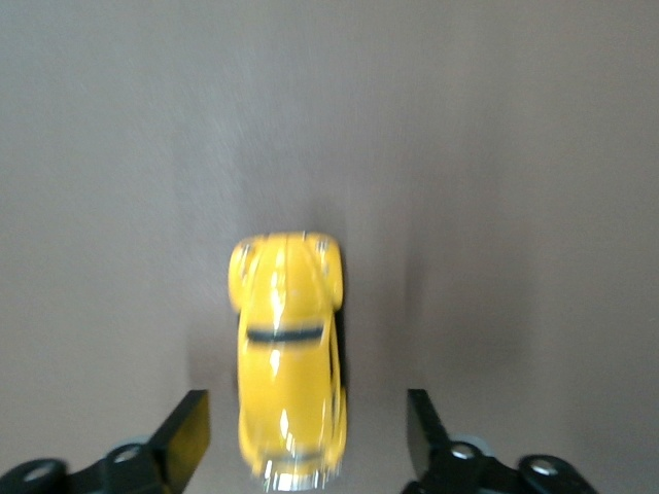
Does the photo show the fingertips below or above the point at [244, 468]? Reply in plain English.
The fingertips appear above the point at [244, 468] in the photo.
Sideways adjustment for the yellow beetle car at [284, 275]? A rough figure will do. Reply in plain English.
Best guess: 7 millimeters left.
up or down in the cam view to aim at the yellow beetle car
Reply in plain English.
Needs to go up.
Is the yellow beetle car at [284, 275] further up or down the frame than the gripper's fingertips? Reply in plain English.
In the frame, the yellow beetle car at [284, 275] appears further up.
